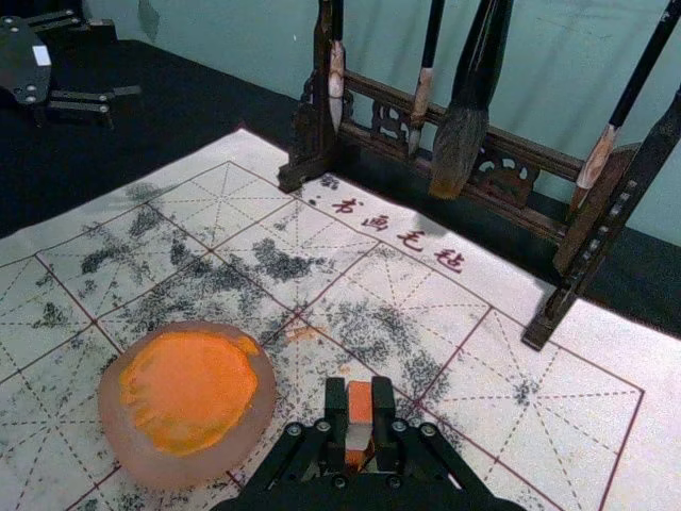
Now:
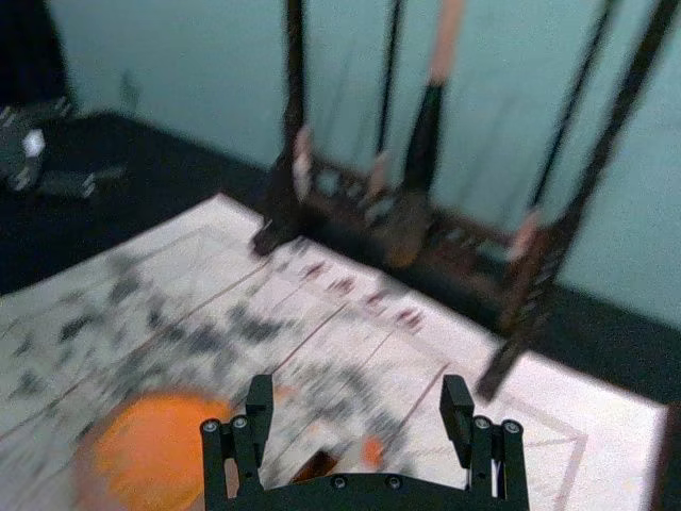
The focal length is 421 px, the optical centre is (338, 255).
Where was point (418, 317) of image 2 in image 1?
[458, 259]
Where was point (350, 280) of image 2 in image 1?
[384, 219]
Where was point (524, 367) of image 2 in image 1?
[576, 314]
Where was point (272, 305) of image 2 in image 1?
[301, 241]
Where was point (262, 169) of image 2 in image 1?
[287, 102]
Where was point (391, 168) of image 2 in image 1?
[431, 96]
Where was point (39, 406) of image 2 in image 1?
[63, 337]
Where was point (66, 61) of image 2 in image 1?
out of view
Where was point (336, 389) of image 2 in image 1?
[370, 330]
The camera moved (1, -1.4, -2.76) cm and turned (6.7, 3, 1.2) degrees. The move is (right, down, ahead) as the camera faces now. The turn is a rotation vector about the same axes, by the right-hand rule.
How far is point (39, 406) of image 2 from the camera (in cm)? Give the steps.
Same point in image 1: (63, 337)
Lens distortion: small
Corrected for the turn = (63, 337) rotated by (-6.7, -3, -1.2) degrees = (23, 400)
Parallax in x = 23 - 39 = -16 px
Pixels from centre = 23 - 338 = -315 px
Depth = (focal length · move right - pixels from centre · move ahead) / parallax = (421 · 1 - (-315) · (-2.76)) / (-16) = (421 - 869.4) / (-16) = -448.4 / (-16) = 28.0 cm
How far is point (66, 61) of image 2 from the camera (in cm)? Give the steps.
Same point in image 1: out of view, so can't triangulate
Depth ≈ 81.1 cm
